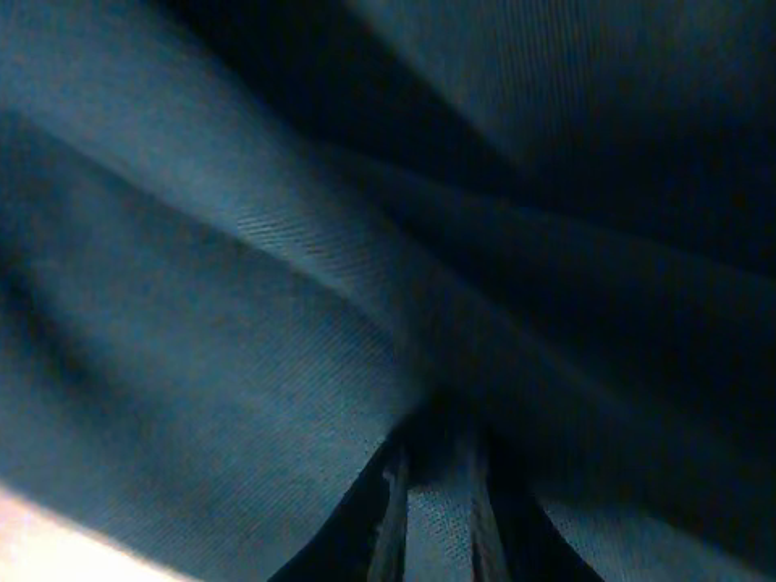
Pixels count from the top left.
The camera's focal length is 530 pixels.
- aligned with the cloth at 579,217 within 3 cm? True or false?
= False.
